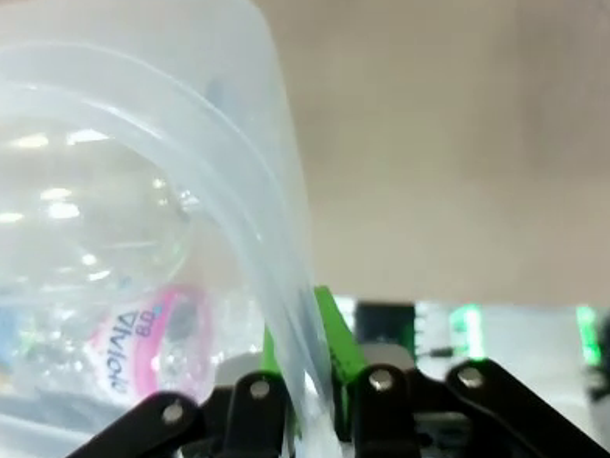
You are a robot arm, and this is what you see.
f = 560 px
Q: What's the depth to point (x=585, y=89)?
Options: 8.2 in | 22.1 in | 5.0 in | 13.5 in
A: 13.5 in
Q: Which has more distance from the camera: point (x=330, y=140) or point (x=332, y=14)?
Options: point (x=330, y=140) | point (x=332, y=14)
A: point (x=330, y=140)
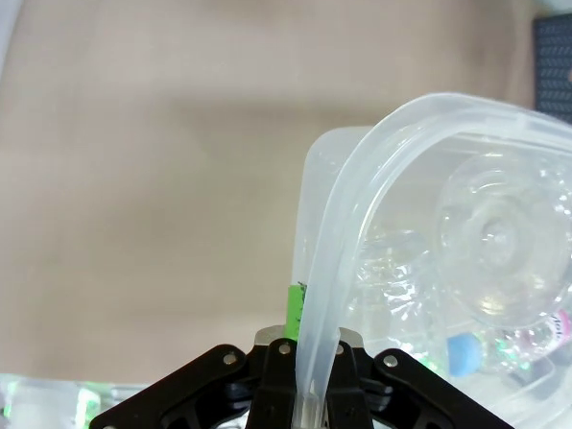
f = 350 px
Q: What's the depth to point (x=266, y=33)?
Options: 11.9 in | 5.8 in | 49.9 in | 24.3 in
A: 11.9 in
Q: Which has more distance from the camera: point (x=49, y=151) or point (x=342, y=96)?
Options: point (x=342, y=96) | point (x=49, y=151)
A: point (x=342, y=96)
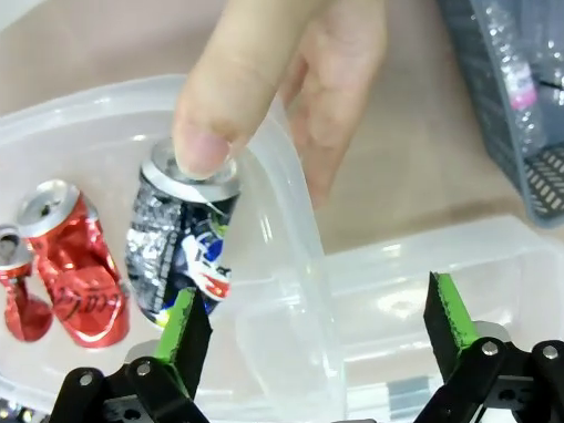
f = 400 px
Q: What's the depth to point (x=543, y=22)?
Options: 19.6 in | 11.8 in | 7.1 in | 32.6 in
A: 11.8 in
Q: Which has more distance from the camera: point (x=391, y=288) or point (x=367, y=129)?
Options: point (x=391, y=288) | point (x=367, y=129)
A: point (x=391, y=288)
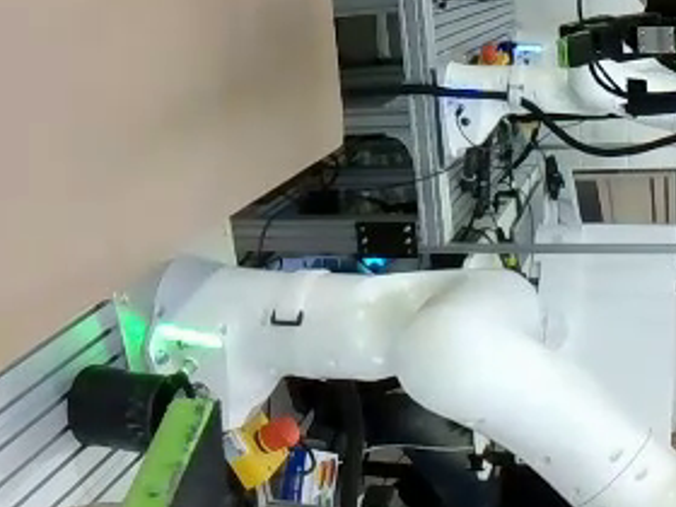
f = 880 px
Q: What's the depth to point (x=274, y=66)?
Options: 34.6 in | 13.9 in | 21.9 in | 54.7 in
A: 34.6 in
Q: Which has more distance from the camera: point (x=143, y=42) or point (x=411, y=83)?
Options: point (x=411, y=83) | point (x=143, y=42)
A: point (x=411, y=83)
